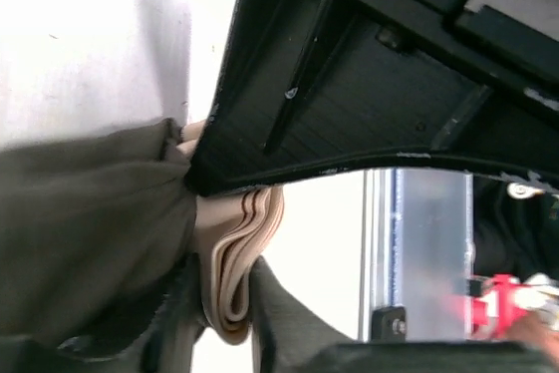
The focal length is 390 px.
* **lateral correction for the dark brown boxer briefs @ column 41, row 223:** left
